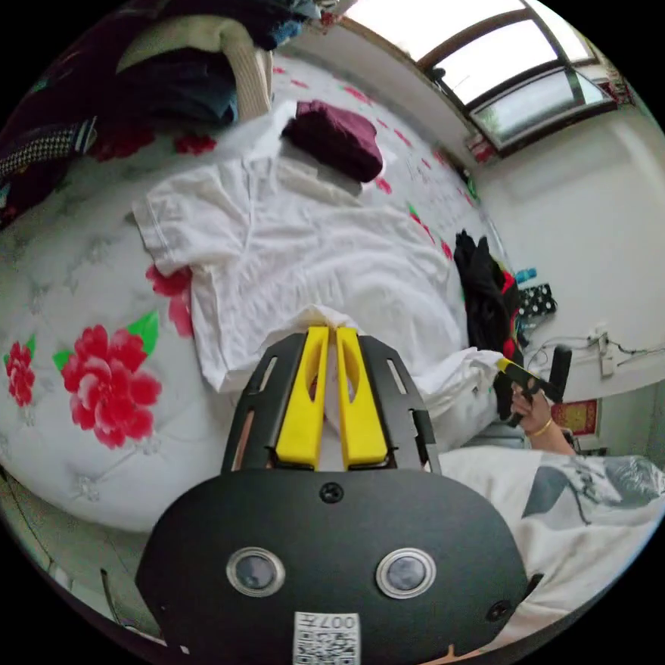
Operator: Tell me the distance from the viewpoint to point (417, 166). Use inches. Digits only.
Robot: 36.1
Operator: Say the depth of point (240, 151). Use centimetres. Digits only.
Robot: 35.5
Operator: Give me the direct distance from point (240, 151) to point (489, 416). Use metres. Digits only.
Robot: 1.241
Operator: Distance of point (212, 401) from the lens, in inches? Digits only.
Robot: 10.1
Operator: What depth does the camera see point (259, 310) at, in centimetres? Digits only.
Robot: 31.4
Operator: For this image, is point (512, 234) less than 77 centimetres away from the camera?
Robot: no
